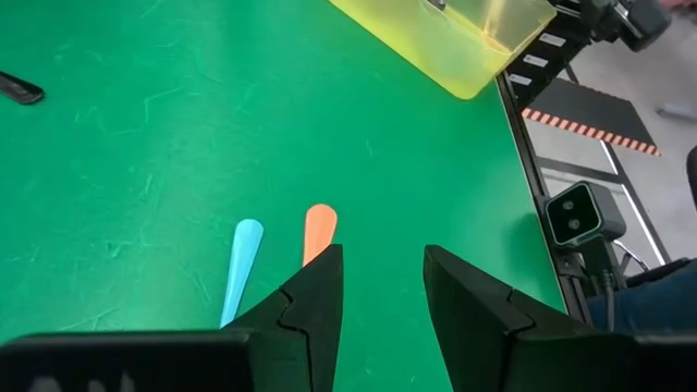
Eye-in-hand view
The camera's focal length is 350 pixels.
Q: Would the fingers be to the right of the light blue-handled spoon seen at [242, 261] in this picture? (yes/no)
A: Yes
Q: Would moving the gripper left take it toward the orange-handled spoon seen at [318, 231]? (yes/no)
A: Yes
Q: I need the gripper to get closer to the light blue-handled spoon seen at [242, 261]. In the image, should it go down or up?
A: Down
